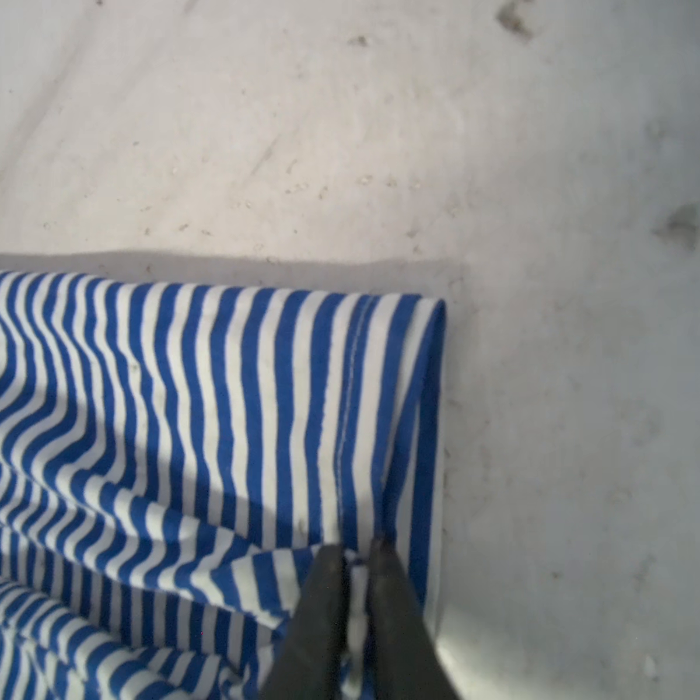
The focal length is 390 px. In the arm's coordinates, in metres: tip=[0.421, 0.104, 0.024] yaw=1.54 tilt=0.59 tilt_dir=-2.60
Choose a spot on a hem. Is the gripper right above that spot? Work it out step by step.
Hem: pixel (424, 395)
Where the gripper would land: (355, 567)
Offset right in the picture ≈ 0.017 m
Offset up in the picture ≈ 0.040 m
Picture right, in the arm's axes = (cos(yaw), sin(yaw)) = (cos(1.54), sin(1.54)) = (0.031, 1.000)
Picture up, in the arm's axes = (-sin(yaw), cos(yaw)) = (-1.000, 0.031)
Move = offset right × picture right + offset up × picture up = 0.017 × (0.031, 1.000) + 0.040 × (-1.000, 0.031) = (-0.039, 0.018) m
New position = tip + move = (0.421, 0.104) + (-0.039, 0.018) = (0.382, 0.122) m
Distance to move = √((-0.039)² + 0.018²) = 0.043 m
Lined up (within 0.02 m)? 0.043 ≥ 0.02, so no
